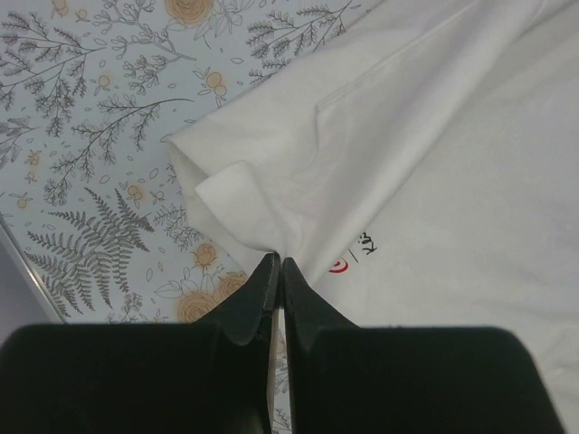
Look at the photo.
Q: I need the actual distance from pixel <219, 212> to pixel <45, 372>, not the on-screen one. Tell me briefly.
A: Just about 17.3 centimetres.
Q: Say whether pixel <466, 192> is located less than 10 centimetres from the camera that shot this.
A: No
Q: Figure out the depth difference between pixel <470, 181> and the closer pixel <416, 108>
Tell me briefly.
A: 5.6 centimetres behind.
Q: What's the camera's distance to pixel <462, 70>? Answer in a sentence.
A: The camera is 22.6 centimetres from pixel <462, 70>.
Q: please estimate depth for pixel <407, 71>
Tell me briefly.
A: About 24.9 centimetres from the camera.
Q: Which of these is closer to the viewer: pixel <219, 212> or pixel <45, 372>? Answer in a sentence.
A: Pixel <45, 372> is closer to the camera.
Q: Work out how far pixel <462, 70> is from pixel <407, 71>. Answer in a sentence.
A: My estimate is 3.7 centimetres.
